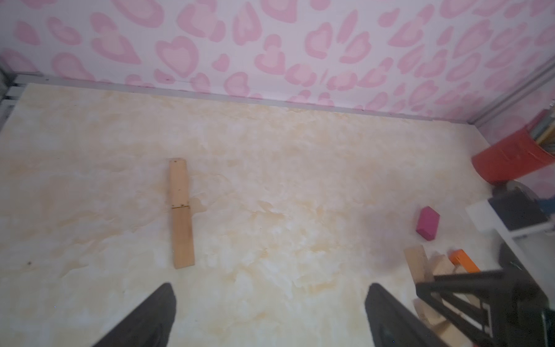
The surface at (425, 234) vs the surface at (388, 329): is the first one farther from the camera? yes
The surface at (382, 35) — depth? Use a full sentence. The distance between the camera and the surface at (382, 35) comes out to 42.4 cm.
Give the depth of the surface at (345, 59) relative to the camera. Answer in a sentence. From where the picture was taken, the surface at (345, 59) is about 45.1 cm away.
Now determine: the surface at (478, 208) or the surface at (348, 288), which is farther from the camera? Answer in a sentence. Ranking the surface at (478, 208) and the surface at (348, 288) by depth, the farther comes out as the surface at (348, 288).
The surface at (147, 284) is how far from the camera? Use a full sentence. The distance between the camera and the surface at (147, 284) comes out to 24.9 cm.
Could you work out the distance between the surface at (425, 234) and the surface at (348, 288)? Answer in a sentence. The distance of the surface at (425, 234) from the surface at (348, 288) is about 19.4 cm.
